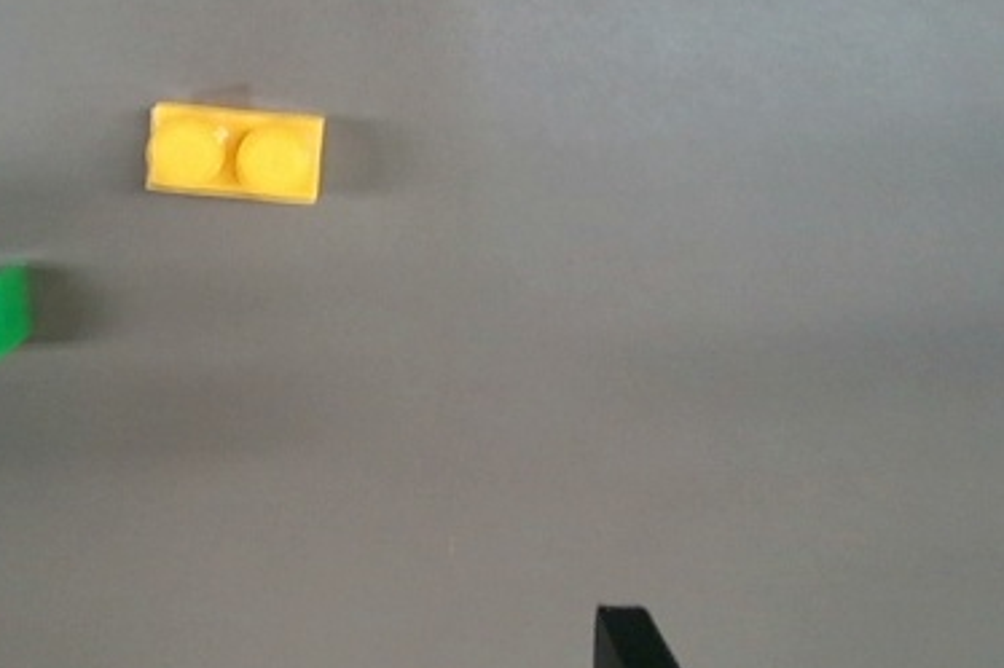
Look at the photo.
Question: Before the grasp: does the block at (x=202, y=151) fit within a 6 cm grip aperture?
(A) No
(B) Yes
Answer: B

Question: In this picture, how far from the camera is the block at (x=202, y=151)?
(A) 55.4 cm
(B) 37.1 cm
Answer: B

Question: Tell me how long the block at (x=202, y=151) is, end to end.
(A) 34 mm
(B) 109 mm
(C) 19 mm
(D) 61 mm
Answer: D

